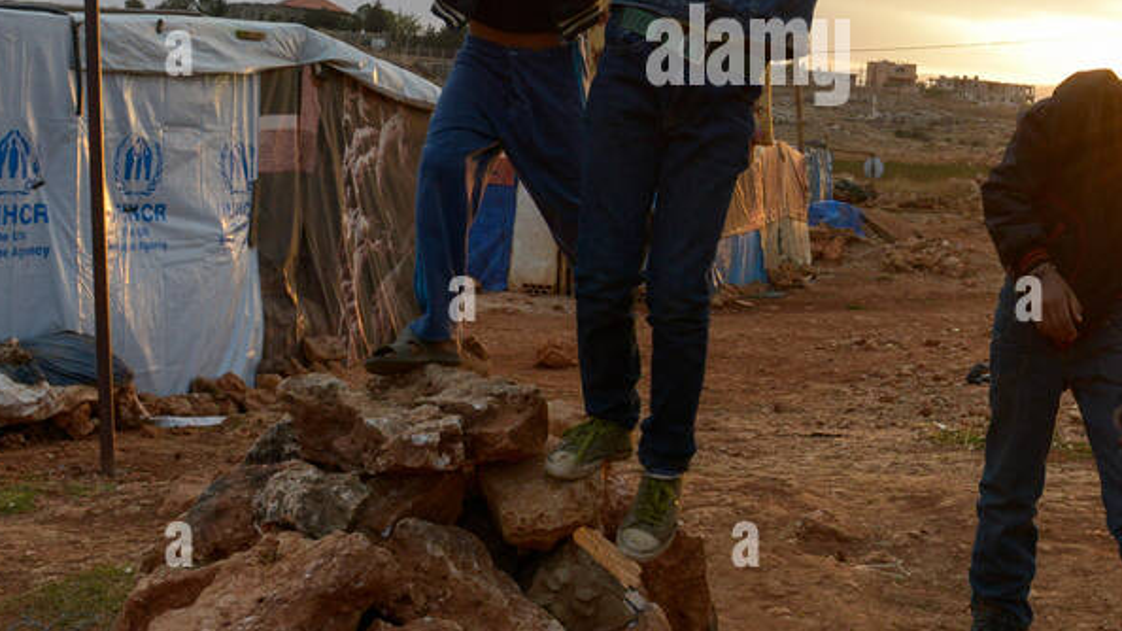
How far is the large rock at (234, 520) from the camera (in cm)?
422.3
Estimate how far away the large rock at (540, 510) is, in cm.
395.1
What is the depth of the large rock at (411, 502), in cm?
385.9
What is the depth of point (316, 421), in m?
3.918
